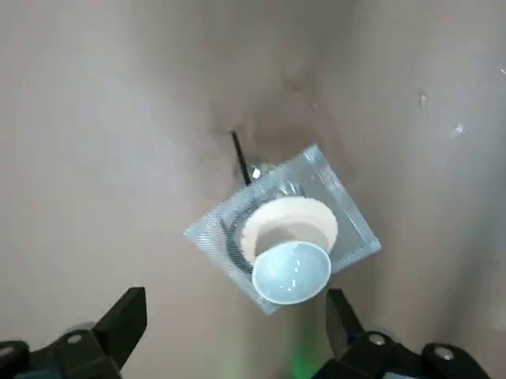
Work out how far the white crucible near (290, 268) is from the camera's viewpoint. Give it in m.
0.251

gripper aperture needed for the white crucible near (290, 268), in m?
0.066

